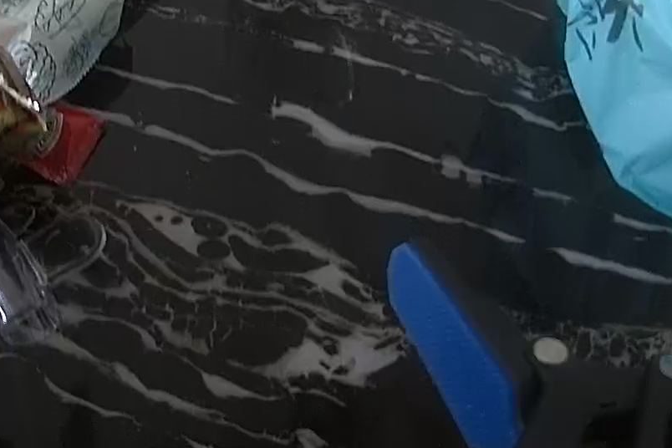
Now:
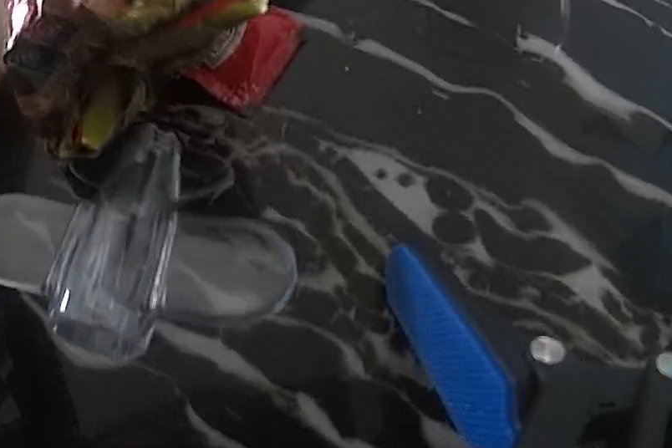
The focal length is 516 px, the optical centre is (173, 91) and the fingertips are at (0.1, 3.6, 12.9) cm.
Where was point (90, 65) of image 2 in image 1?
out of view
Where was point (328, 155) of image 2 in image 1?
[122, 209]
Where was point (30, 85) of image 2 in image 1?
out of view
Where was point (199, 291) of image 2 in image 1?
[43, 303]
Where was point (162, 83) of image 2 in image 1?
[6, 172]
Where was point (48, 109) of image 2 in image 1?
out of view
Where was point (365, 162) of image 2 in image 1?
[148, 211]
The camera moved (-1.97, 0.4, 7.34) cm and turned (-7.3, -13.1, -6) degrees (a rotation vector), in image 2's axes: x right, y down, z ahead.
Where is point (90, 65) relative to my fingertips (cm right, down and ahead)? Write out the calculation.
In image 1: out of view, so can't triangulate
Depth by eye ≈ 12.0 cm
Right of the camera = (x − centre x) × depth / focal length = (90 − 173) × 12.0 / 516 = -1.9 cm
Down from the camera = (y − centre y) × depth / focal length = (65 − 91) × 12.0 / 516 = -0.6 cm
Offset = (right, down, depth) − fingertips = (-1.9, -0.6, 12.0) − (0.1, 3.6, 12.9) = (-2.0, -4.2, -0.9) cm
Would the fingertips close on that exact spot? no
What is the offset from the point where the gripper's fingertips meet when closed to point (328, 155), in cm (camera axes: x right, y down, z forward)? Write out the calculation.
In image 1: (122, 209)
Lens distortion: too large to triangulate
Depth by eye ≈ 13.8 cm
Right of the camera ≈ 4.3 cm
Down from the camera ≈ 1.8 cm
Offset = (right, down, depth) − fingertips = (4.3, 1.8, 13.8) − (0.1, 3.6, 12.9) = (4.2, -1.8, 0.9) cm
Would the fingertips close on that exact spot? maybe
